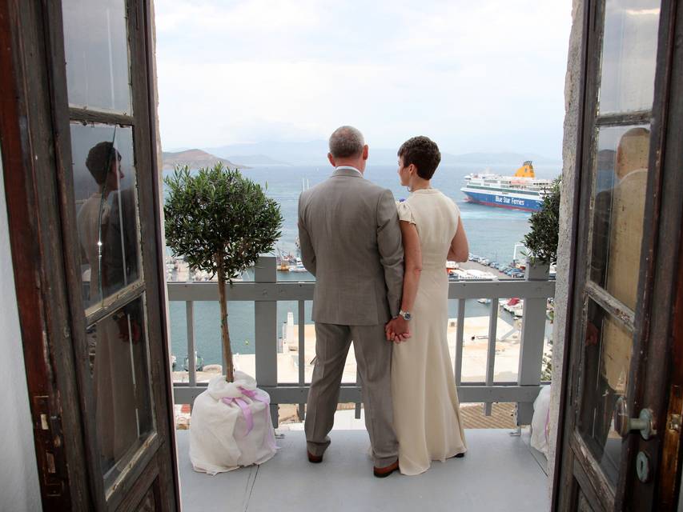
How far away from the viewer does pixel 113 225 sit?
128cm

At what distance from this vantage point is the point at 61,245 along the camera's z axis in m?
0.94

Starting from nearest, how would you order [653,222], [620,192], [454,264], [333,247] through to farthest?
[653,222] < [620,192] < [333,247] < [454,264]

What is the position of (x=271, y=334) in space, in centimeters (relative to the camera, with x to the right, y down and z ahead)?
(-42, 47, 318)

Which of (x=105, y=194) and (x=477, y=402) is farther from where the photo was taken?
(x=477, y=402)

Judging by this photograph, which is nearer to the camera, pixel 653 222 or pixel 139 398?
pixel 653 222

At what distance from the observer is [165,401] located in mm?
1553

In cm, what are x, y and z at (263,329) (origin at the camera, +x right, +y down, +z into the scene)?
(-47, 44, 317)

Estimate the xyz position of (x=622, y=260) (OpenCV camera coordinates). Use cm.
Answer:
(65, 1, 118)

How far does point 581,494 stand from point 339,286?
1.42m

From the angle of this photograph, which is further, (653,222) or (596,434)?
(596,434)

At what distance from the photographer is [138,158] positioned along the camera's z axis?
138 centimetres

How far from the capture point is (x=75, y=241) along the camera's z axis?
0.97m

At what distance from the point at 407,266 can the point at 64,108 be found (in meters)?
1.82

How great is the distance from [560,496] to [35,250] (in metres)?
1.54

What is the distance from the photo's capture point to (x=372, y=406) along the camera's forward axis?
265 centimetres

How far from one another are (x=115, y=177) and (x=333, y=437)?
2.35 metres

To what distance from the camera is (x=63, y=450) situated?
3.24 ft

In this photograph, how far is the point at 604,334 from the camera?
1.28 m

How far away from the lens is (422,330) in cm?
264

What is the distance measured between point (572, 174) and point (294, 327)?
2.09 metres

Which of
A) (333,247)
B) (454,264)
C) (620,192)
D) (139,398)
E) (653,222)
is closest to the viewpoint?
(653,222)

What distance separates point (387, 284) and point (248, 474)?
1300mm
